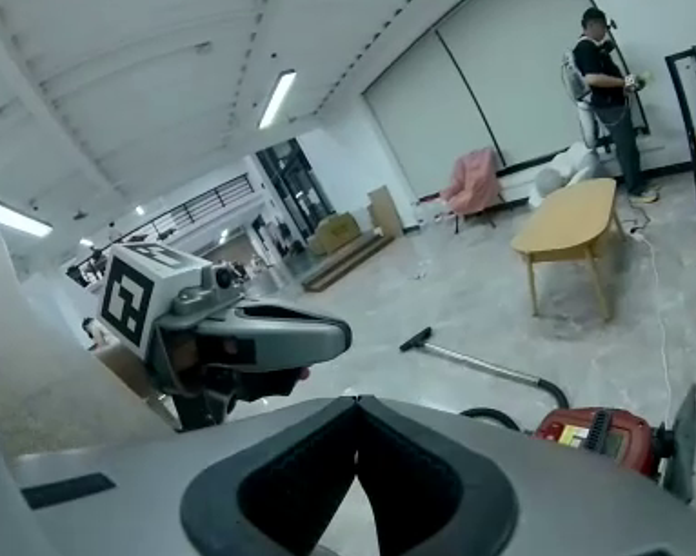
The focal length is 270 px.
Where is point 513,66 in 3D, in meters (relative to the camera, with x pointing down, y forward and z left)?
(-2.371, 2.324, -1.859)

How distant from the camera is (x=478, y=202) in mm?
3061

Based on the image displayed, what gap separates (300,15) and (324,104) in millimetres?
2712

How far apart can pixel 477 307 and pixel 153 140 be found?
12.360 ft

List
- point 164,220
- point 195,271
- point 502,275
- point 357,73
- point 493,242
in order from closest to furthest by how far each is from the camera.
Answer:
point 195,271 → point 502,275 → point 493,242 → point 357,73 → point 164,220

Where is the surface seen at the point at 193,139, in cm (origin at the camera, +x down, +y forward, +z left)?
(-186.1, 320.0, 210.1)

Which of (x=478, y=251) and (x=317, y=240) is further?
(x=317, y=240)

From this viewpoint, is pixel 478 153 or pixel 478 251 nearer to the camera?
pixel 478 251

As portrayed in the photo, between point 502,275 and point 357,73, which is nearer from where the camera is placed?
point 502,275

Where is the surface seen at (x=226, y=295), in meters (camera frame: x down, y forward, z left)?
(0.015, 0.226, 0.105)

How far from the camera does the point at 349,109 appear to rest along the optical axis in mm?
4295

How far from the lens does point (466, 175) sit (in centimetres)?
329.6

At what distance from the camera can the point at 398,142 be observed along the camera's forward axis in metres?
4.179

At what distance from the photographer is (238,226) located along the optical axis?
5810mm

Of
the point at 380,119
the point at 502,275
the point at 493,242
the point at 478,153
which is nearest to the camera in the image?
the point at 502,275

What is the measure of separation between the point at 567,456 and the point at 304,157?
22.395 feet

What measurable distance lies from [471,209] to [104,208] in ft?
15.822

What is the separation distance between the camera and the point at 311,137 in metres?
5.543

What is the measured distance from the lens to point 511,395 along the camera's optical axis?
1077mm

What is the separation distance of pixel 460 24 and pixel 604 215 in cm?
303.3

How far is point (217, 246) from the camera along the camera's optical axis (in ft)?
18.581

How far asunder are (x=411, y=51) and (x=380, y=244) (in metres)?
3.179

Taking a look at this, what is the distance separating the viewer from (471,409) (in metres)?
1.113
